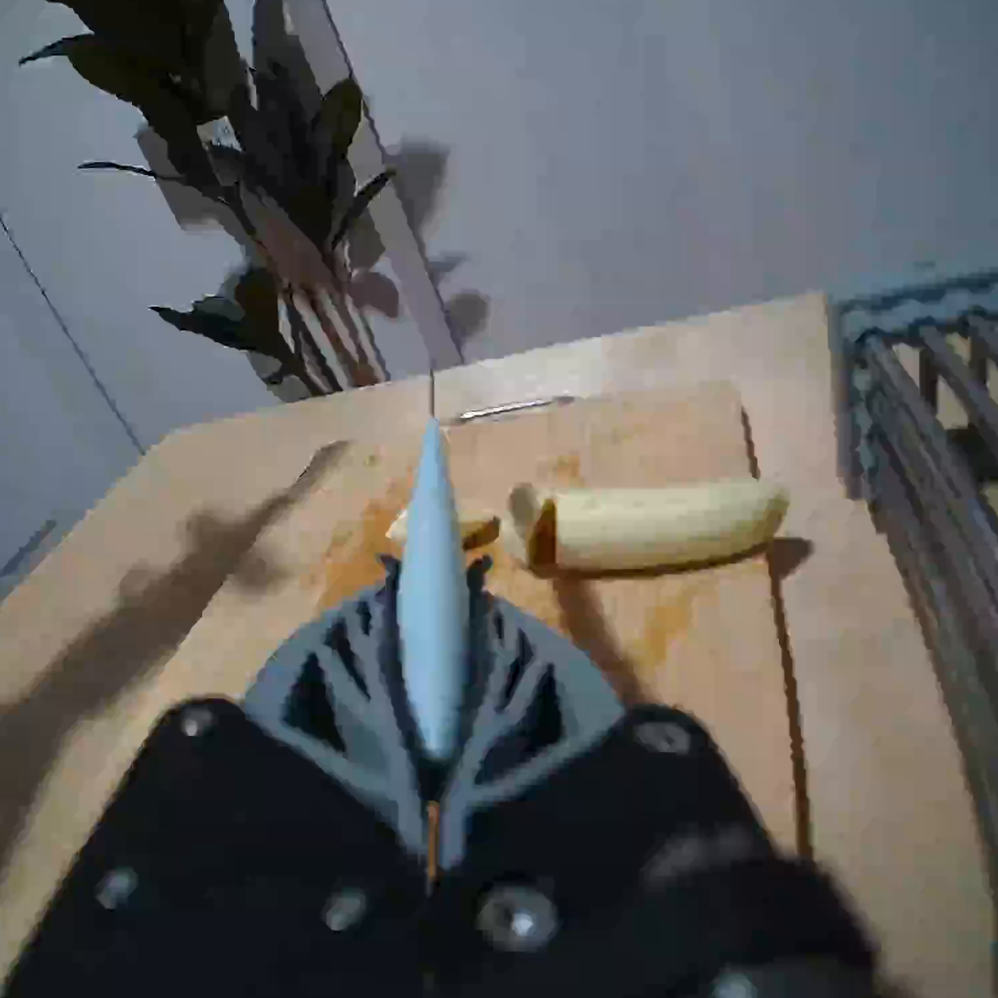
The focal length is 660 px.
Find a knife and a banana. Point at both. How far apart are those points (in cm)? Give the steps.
Knife: pixel (432, 564), depth ~ 10.8 cm
Banana: pixel (650, 524), depth ~ 23.5 cm
Offset in the image plane ~ 8.1 cm
Depth offset = 23.5 - 10.8 = 12.7 cm
Straight-line distance = sqrt(offset in the image plane**2 + depth offset**2) = sqrt(8.1**2 + 12.7**2) = 15.1 cm
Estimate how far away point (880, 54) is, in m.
1.029
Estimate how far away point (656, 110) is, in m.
1.352
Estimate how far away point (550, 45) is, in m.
1.340
